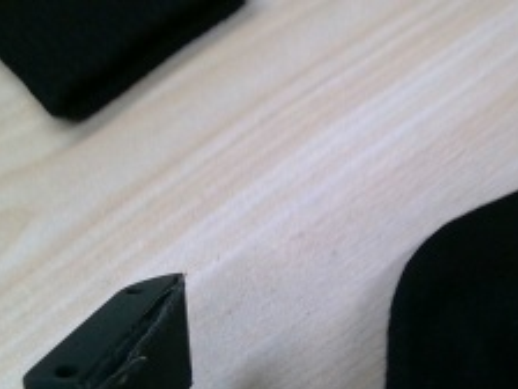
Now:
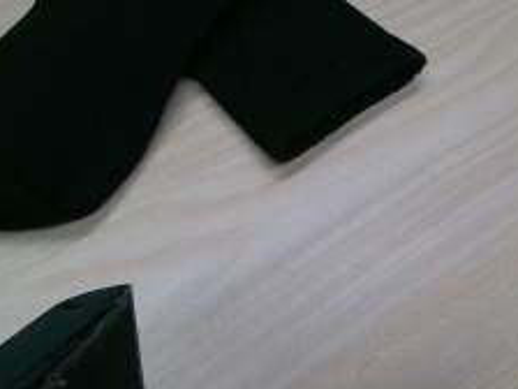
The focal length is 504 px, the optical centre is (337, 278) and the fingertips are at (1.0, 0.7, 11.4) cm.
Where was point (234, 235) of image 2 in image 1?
[11, 215]
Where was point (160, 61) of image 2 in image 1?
out of view
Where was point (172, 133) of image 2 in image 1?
out of view
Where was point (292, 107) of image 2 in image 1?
[78, 50]
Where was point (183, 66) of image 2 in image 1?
out of view
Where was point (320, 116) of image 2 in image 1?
[106, 59]
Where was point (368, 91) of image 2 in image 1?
[173, 21]
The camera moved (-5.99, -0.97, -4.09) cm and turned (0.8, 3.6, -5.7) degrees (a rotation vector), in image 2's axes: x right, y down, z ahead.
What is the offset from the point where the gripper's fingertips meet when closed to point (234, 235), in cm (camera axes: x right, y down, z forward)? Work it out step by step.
Same point in image 1: (11, 215)
Lens distortion: small
Corrected for the turn = (11, 215) rotated by (-0.8, -3.6, 5.7) degrees = (-27, 185)
Shift in x = -27 - 234 = -261 px
Pixels from centre = -27 - 337 = -364 px
Depth = (focal length × move right - pixels from centre × move ahead) / shift = (504 × (-5.99) - (-364) × (-4.09)) / (-261) = (-3018.96 - 1488.76) / (-261) = -4507.72 / (-261) = 17.3 cm
Right of the camera = (x - centre x) × depth / focal length = (234 - 337) × 17.3 / 504 = -3.5 cm
Down from the camera = (y - centre y) × depth / focal length = (235 - 278) × 17.3 / 504 = -1.5 cm
Offset = (right, down, depth) - fingertips = (-3.5, -1.5, 17.3) - (1.0, 0.7, 11.4) = (-4.5, -2.2, 5.9) cm
If I closed now, would that point be between the fingertips? no
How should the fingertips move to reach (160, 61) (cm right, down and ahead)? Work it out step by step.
Same point in image 1: out of view, so can't triangulate
Estimated depth ≈ 18.7 cm
Right of the camera = (x - centre x) × depth / focal length = (160 - 337) × 18.7 / 504 = -6.6 cm
Down from the camera = (y - centre y) × depth / focal length = (61 - 278) × 18.7 / 504 = -8.1 cm
Offset = (right, down, depth) - fingertips = (-6.6, -8.1, 18.7) - (1.0, 0.7, 11.4) = (-7.6, -8.8, 7.3) cm
If I closed now, would that point be between the fingertips? no
